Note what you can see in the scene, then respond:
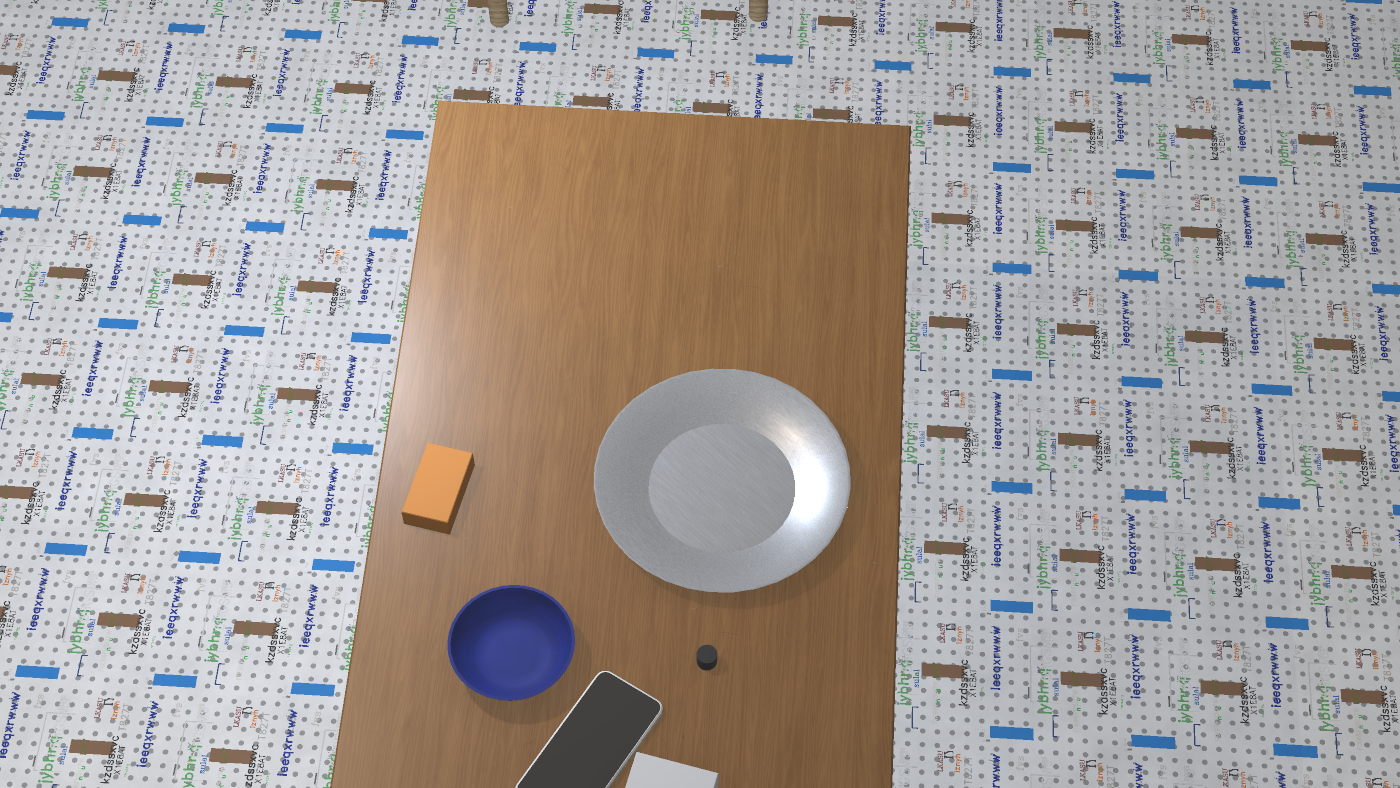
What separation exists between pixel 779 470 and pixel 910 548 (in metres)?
0.730

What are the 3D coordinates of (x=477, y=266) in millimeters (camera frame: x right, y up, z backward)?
(-233, 133, -2516)

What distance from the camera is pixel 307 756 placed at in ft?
9.612

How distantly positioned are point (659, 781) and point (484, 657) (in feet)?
0.739

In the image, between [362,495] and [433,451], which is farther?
[362,495]

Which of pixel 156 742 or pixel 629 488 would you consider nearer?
pixel 629 488

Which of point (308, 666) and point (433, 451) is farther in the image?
point (308, 666)

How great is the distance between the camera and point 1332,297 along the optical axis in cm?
327.8

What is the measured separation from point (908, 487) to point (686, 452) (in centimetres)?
78.6

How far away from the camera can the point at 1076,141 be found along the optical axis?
3417mm

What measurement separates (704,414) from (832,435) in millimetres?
132

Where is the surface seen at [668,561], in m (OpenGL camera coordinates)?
(-0.030, -0.161, -2.319)

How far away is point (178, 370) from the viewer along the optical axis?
3218 mm

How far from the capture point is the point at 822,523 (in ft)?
7.669

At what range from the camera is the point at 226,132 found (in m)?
3.426

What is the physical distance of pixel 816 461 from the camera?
2379 mm

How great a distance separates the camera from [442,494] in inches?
92.34
